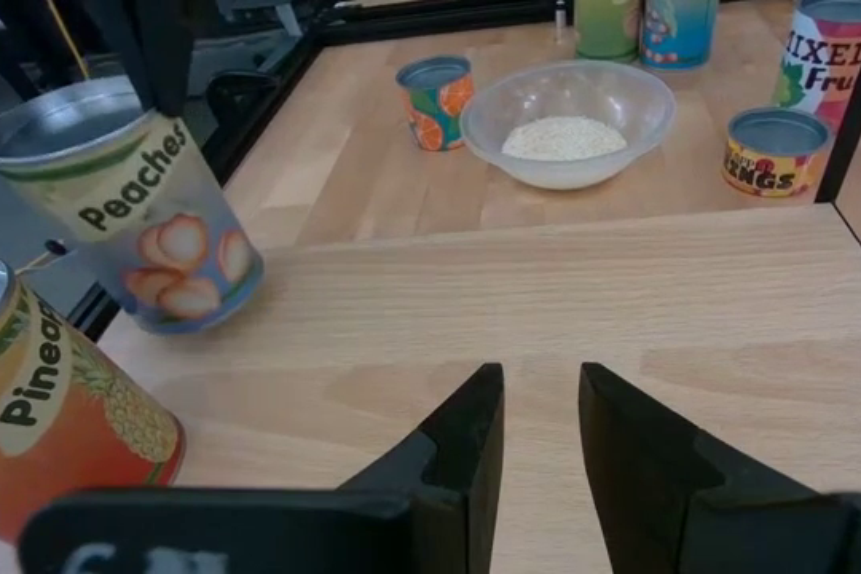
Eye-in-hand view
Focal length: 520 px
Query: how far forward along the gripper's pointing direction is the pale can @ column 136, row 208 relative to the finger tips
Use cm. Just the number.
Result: 10.5
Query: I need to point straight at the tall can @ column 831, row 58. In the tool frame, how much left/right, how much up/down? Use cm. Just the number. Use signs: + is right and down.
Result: (22.6, -8.7)
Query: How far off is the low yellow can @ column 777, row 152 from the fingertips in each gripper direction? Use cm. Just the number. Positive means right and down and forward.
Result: (17.8, -2.6, 25.5)
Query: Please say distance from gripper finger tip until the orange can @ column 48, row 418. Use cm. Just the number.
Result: 16.5
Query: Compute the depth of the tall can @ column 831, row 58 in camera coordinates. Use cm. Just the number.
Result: 35.6
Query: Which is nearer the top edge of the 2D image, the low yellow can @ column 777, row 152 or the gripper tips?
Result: the low yellow can @ column 777, row 152
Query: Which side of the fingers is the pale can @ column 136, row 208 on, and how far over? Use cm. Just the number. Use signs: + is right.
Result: -15.1
